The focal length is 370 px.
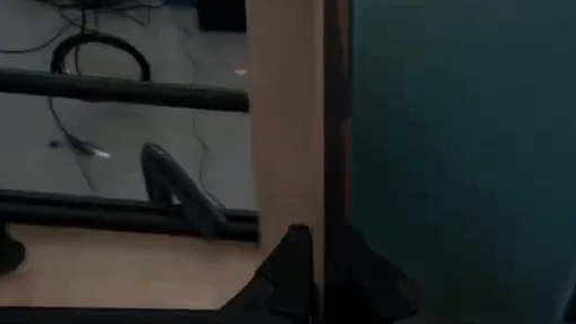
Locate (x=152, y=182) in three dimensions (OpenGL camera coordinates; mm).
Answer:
(-126, -20, -339)

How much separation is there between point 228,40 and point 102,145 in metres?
0.891

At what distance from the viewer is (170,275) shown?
0.287m

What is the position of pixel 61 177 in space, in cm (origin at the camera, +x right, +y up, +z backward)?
(-78.2, -5.3, -124.7)

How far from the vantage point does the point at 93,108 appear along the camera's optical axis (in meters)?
1.458

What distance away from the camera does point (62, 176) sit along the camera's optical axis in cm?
124.8

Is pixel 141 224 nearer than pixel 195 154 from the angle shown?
Yes

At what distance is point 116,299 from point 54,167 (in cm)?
121.5

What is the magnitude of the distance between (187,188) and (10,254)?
0.461 ft

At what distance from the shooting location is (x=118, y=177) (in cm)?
128.0

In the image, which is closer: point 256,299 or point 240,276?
point 256,299

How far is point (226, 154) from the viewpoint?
1.423 m

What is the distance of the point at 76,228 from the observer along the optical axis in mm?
299

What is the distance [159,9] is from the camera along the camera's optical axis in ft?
6.552

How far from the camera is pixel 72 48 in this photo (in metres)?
1.207

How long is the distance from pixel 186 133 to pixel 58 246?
1.210m

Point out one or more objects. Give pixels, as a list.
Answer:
- teal book [474, 142]

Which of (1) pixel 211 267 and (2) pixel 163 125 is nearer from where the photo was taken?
(1) pixel 211 267
